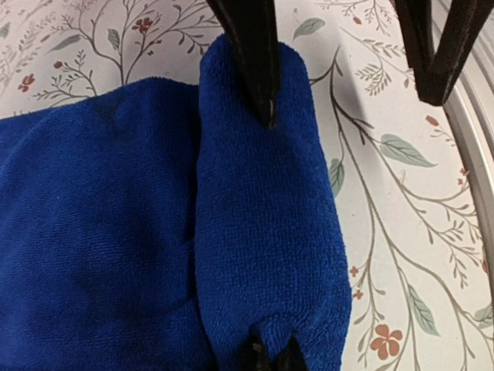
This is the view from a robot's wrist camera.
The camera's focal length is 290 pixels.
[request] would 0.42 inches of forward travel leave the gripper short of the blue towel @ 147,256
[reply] Yes
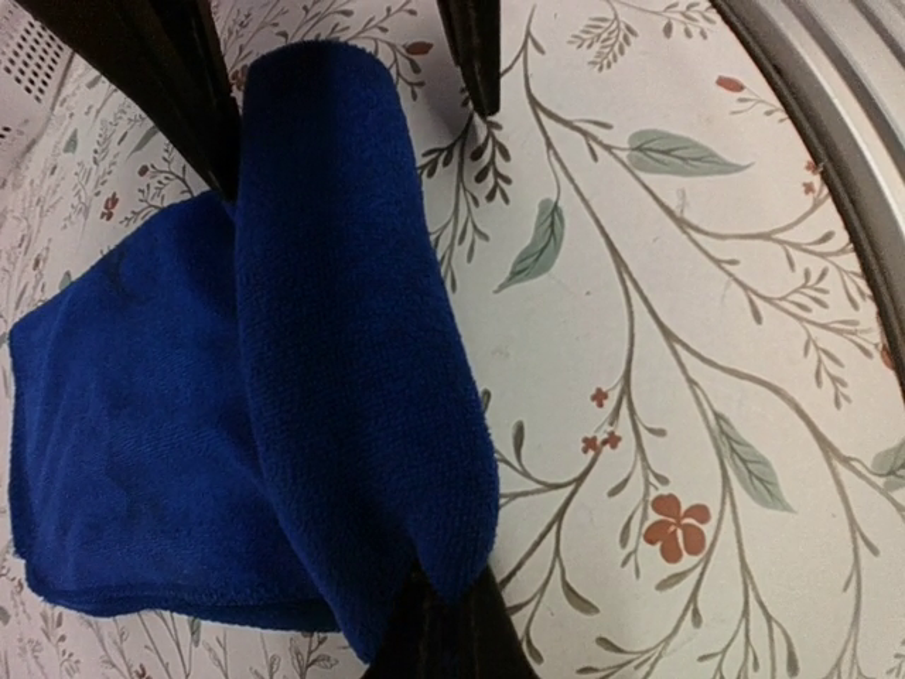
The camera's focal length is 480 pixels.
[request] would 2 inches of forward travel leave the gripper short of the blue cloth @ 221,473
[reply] No
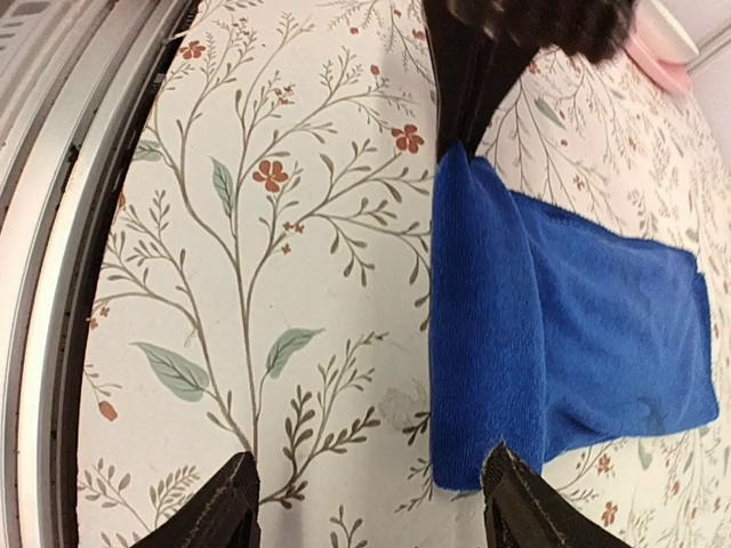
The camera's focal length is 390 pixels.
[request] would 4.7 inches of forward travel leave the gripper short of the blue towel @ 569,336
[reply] No
